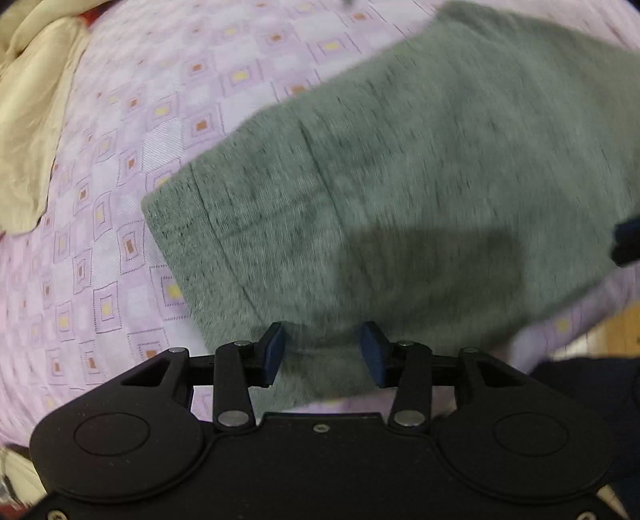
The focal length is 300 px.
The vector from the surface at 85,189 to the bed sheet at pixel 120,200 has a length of 8 cm.
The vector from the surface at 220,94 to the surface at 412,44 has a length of 16 cm.
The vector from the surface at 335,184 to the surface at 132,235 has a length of 17 cm.
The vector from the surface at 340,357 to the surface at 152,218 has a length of 14 cm.
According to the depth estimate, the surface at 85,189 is 23 cm from the camera.
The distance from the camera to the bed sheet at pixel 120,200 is 21 cm.
